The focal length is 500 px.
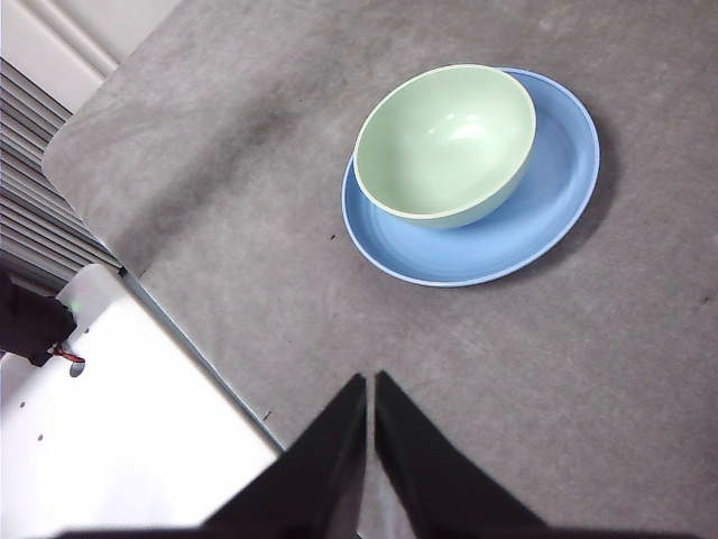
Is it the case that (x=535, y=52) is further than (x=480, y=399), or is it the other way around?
(x=535, y=52)

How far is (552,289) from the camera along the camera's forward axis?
13.90 inches

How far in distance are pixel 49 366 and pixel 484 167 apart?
46.0cm

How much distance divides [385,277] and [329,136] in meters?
0.174

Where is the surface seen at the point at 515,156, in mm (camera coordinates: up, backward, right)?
(82, -373, 109)

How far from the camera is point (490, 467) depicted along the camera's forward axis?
320 mm

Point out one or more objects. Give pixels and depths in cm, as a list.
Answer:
- plate (539, 215): 37.6 cm
- bowl (447, 143): 42.1 cm
- white panel (123, 438): 43.6 cm

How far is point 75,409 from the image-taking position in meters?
0.471

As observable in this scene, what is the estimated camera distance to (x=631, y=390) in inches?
12.16

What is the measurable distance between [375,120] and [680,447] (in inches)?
11.90

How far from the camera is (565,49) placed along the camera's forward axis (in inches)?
17.24

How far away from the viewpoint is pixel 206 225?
1.678 ft

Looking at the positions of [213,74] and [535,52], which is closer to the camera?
[535,52]

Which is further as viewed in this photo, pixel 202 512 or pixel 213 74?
pixel 213 74

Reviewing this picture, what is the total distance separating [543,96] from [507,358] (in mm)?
212

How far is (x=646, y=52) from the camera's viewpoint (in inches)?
15.99

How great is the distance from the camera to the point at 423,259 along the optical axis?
39.8cm

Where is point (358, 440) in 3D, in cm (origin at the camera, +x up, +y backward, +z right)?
(-3.3, -9.7, -0.2)
